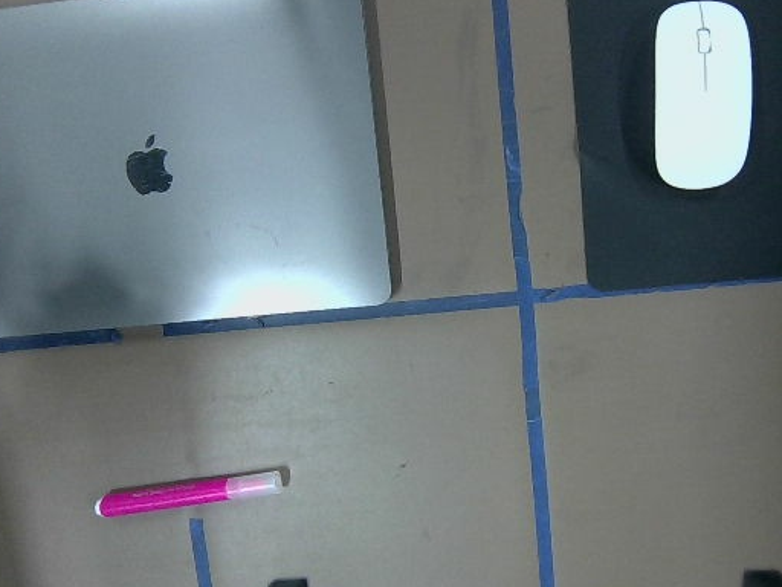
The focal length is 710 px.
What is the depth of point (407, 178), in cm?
47.1
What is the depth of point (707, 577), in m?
0.497
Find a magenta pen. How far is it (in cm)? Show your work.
Position in the image: (185, 494)
Opposite edges: (94, 506), (282, 480)
Size in pixels = sqrt((282 - 94)**2 + (506 - 480)**2) = 190 px
True size ~ 13.8 cm
Distance from the camera = focal length * true size / size in pixels = 710 * 13.8 / 190 = 51.6 cm
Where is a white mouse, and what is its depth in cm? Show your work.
Position in the image: (704, 90)
Opposite edges: (702, 189), (705, 1)
Size in pixels = sqrt((705 - 702)**2 + (189 - 1)**2) = 188 px
True size ~ 11.2 cm
Distance from the camera = focal length * true size / size in pixels = 710 * 11.2 / 188 = 42.3 cm
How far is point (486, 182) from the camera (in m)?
0.468
